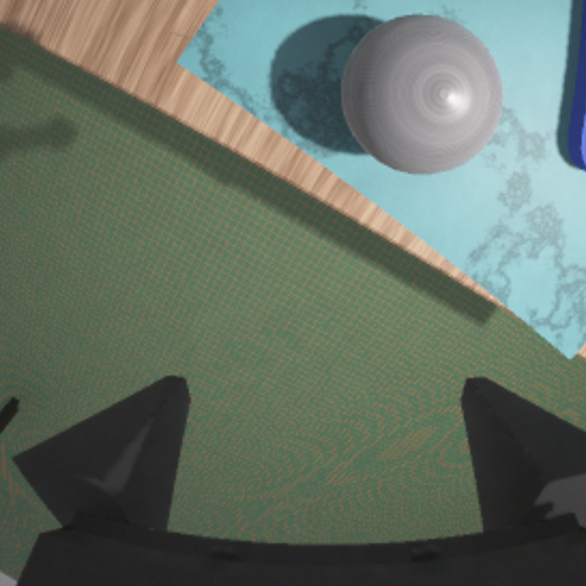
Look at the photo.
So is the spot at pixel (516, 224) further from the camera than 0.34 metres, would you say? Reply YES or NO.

NO.

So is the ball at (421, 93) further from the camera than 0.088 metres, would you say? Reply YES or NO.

YES.

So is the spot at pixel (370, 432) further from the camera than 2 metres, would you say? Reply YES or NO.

NO.

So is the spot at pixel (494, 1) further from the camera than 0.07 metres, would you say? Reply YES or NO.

YES.

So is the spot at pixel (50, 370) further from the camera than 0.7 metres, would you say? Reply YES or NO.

YES.

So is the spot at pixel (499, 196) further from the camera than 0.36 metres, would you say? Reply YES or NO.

NO.

